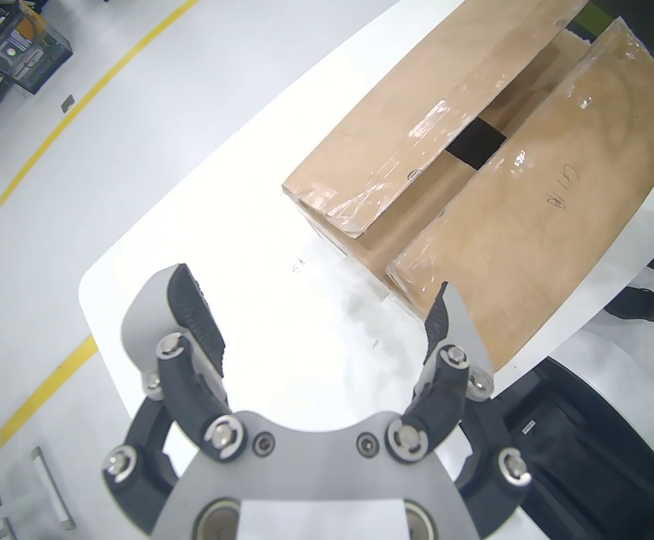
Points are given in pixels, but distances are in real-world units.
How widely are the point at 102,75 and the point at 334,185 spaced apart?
2.240 meters

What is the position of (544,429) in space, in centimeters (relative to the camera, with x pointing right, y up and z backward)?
(57.7, -40.2, -56.8)

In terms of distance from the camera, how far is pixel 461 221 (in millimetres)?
188

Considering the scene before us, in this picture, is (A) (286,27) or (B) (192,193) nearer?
(B) (192,193)

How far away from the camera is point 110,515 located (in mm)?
1019

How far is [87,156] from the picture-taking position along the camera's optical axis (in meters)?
1.353

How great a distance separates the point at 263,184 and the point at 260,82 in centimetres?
112.1

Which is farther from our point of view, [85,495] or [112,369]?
[85,495]

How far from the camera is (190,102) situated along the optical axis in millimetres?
1252

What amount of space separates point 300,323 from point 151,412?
1.018 ft

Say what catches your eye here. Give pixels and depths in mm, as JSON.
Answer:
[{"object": "handwritten scribble", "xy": [561, 188], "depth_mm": 180}]

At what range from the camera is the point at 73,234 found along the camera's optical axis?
4.223 ft

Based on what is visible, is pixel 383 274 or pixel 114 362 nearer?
pixel 383 274

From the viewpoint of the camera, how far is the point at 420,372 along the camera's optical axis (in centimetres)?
33.7

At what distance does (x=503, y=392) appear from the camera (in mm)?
618

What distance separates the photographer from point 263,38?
1227mm

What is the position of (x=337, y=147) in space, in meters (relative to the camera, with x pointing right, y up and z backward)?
(0.018, 0.115, -0.223)

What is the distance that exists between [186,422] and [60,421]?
185.2 cm
